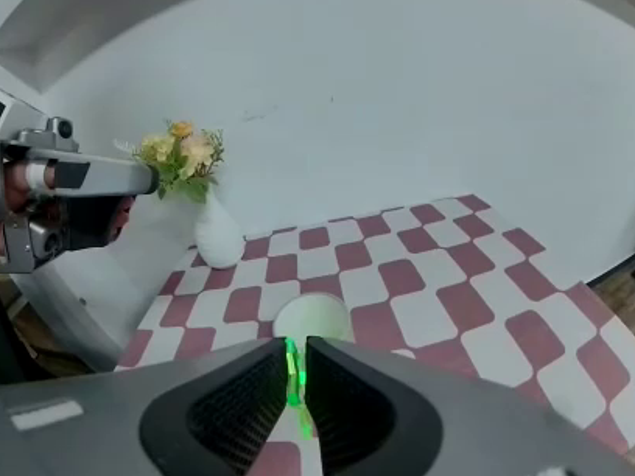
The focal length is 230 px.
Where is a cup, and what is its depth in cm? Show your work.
Position in the image: (313, 318)
Edges: (272, 331), (348, 312)
Apparent span = sqrt((348 - 272)^2 + (331 - 312)^2) = 78 px
Real span: about 11.8 cm
Depth = focal length * real span / apparent span = 230 * 11.8 / 78 = 34.8 cm
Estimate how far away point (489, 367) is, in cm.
21.2
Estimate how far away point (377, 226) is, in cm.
53.0
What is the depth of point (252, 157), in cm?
52.2
